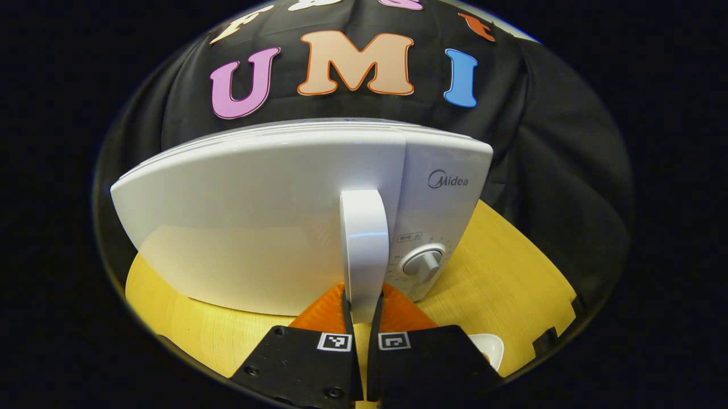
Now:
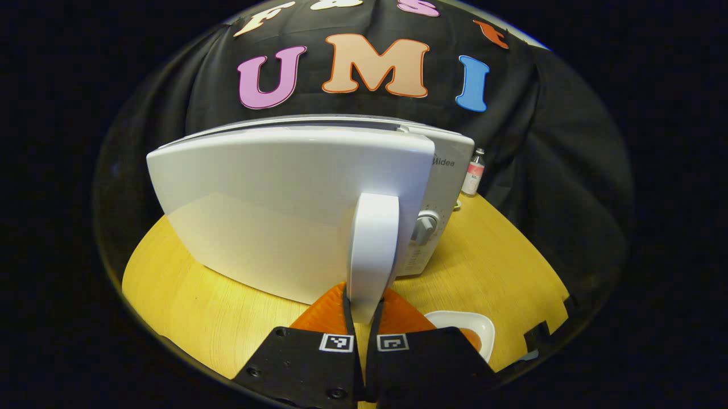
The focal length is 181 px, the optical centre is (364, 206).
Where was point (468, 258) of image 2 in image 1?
[471, 272]
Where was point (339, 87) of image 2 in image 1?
[316, 89]
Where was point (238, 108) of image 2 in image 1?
[211, 120]
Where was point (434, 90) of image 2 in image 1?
[421, 86]
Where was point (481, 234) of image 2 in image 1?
[482, 242]
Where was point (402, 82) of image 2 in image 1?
[385, 79]
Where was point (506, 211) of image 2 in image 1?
[502, 208]
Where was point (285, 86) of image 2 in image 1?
[258, 91]
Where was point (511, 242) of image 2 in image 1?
[513, 247]
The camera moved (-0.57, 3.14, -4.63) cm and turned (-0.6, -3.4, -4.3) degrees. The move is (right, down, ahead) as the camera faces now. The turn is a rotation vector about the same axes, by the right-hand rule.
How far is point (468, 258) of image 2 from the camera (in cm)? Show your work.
Same point in image 1: (471, 272)
Lens distortion: too large to triangulate
Depth ≈ 30.7 cm
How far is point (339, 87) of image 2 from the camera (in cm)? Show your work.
Same point in image 1: (316, 89)
Lens distortion: too large to triangulate
Depth ≈ 44.8 cm
